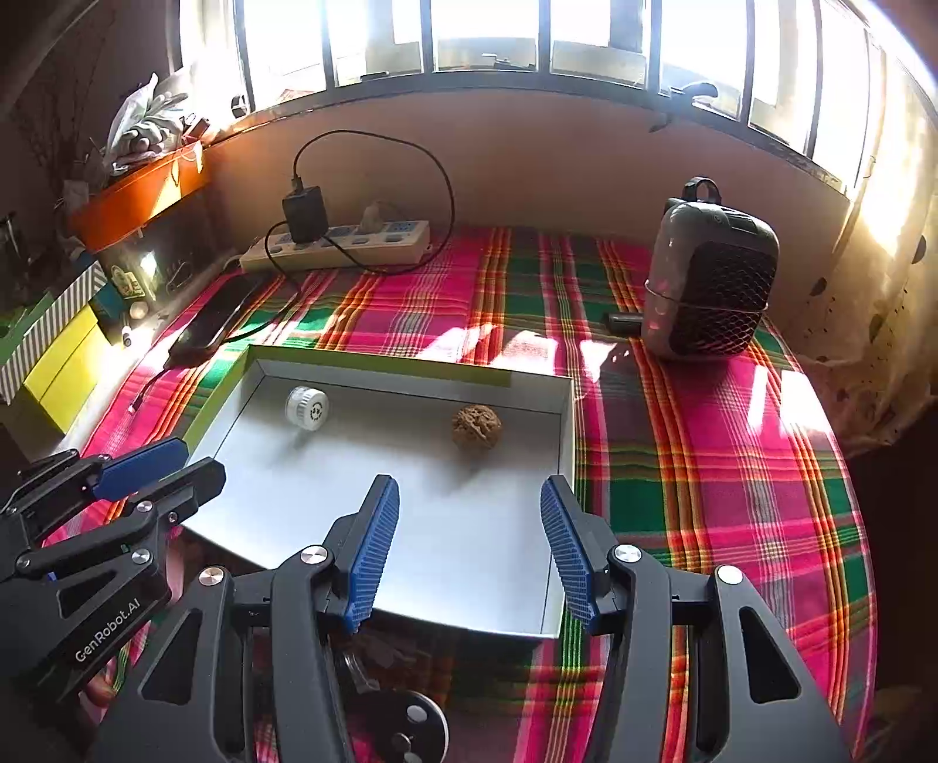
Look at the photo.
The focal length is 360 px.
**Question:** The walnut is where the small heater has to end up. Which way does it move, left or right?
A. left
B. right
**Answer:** A. left

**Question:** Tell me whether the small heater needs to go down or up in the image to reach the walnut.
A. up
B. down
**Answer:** B. down

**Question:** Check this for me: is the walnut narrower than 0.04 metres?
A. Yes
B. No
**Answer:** A. Yes

